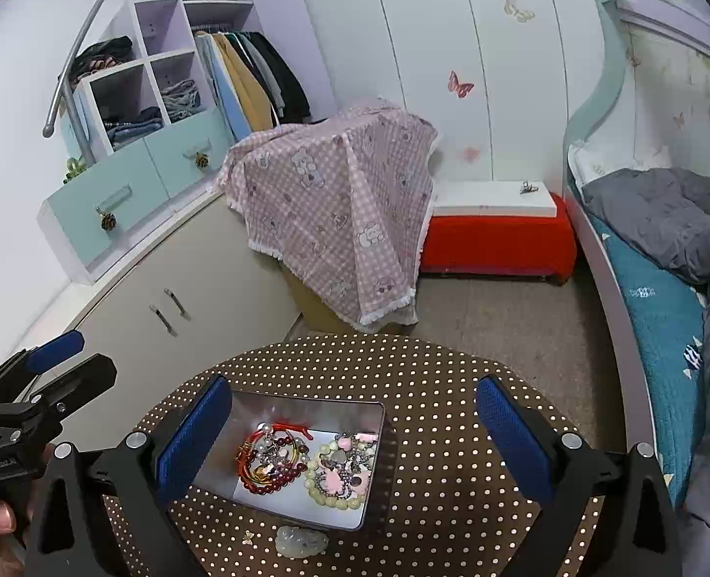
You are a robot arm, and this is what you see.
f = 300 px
Q: Please verify whether the lens is less than 10 inches from the point at [113, 411].
A: no
Q: Does the point at [449, 71] lie beyond 30 inches of the camera?
A: yes
Q: What is the distance between the camera and the point at [503, 211]? I need it in inches. Round it. Write numbers in words.
A: forty-four inches
Q: Is distance camera to the point at [446, 300] smaller than 30 inches?
A: no
Q: Guess how far the point at [360, 90] is from the lens. I need it in inches. Round it. Write numbers in words.
A: forty-nine inches
